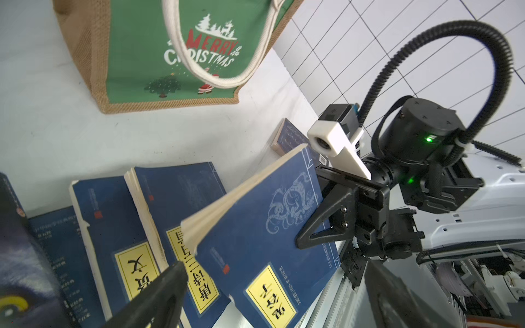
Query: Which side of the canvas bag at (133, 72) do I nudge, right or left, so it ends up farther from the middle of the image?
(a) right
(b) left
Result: a
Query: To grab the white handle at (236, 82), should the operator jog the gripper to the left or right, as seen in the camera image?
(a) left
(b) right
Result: a
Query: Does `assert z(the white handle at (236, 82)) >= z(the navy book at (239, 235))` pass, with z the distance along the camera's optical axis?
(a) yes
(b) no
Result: a
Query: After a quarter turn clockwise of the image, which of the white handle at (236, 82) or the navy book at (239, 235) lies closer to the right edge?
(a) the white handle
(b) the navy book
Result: a
